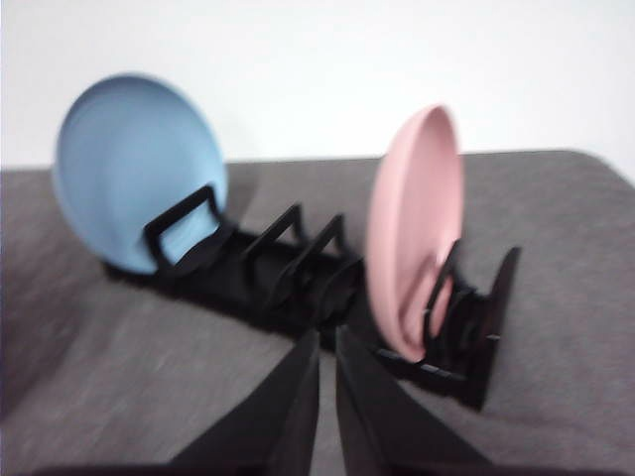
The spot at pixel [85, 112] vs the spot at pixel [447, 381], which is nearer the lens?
The spot at pixel [447, 381].

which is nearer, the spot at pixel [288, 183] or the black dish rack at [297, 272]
The black dish rack at [297, 272].

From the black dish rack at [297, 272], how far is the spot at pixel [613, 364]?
Roughly 28.3 cm.

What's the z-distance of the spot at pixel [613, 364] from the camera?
Roughly 38.6 cm.

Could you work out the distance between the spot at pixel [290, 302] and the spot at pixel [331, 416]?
Roughly 11.6 cm.

